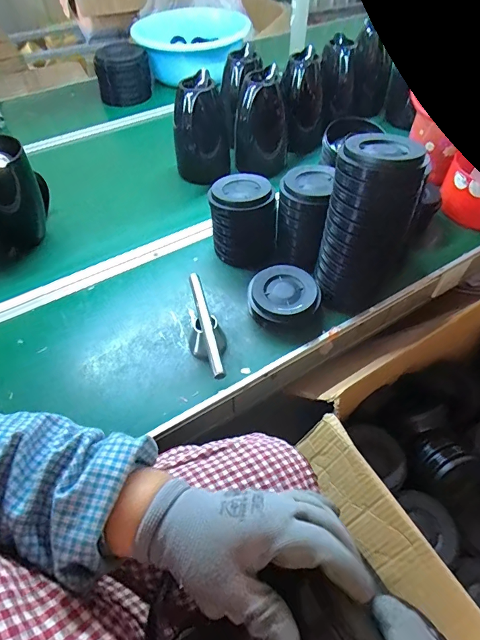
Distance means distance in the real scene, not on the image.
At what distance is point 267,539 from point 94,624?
12.1 centimetres

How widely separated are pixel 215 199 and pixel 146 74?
82.0 centimetres

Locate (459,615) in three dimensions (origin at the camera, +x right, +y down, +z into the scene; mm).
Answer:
(259, 349, 465)

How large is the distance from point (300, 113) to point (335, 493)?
0.865 meters

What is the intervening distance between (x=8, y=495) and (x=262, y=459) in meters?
0.272

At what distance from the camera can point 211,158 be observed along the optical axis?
97.8 cm

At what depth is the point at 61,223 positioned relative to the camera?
0.898 meters

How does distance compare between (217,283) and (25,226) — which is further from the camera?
(25,226)

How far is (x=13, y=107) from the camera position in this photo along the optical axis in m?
1.008

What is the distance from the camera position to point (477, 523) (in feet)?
2.326

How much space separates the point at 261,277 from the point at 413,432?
1.275ft

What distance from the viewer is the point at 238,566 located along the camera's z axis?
0.807 ft

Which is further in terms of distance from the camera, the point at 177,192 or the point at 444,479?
the point at 177,192

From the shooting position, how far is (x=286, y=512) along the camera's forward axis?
268 millimetres

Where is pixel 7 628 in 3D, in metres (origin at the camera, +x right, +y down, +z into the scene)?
(-0.121, 0.161, 0.205)

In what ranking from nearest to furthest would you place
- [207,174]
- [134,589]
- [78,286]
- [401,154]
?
1. [134,589]
2. [401,154]
3. [78,286]
4. [207,174]

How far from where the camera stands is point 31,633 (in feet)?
0.711

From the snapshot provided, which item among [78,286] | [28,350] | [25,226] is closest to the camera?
[28,350]

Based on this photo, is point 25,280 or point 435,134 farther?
point 435,134

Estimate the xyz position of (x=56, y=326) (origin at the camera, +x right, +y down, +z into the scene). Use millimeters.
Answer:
(-321, 11, 691)

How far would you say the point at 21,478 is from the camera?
0.909 feet

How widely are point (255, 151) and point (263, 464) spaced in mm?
760

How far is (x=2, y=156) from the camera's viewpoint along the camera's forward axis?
69.3 cm
